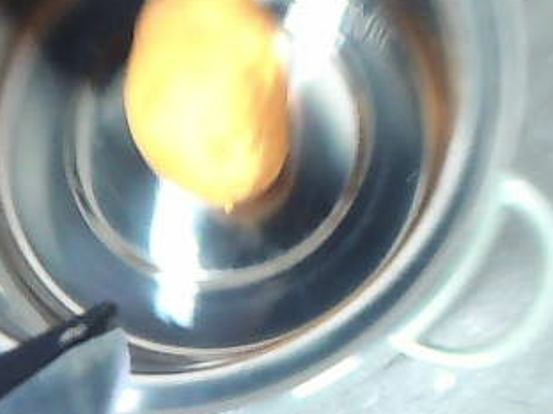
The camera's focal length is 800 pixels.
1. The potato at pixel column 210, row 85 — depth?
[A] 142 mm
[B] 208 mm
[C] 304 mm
C
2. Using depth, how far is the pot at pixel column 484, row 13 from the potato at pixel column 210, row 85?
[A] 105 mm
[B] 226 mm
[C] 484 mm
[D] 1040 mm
A
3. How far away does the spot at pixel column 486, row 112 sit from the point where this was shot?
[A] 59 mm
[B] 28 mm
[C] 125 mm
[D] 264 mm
D
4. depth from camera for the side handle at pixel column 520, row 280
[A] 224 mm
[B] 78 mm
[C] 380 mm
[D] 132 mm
C
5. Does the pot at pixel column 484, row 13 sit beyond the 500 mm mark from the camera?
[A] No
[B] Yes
A
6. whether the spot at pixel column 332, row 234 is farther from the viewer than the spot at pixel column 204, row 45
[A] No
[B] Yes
B
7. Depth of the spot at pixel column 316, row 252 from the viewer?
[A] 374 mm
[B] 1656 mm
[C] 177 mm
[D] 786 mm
A
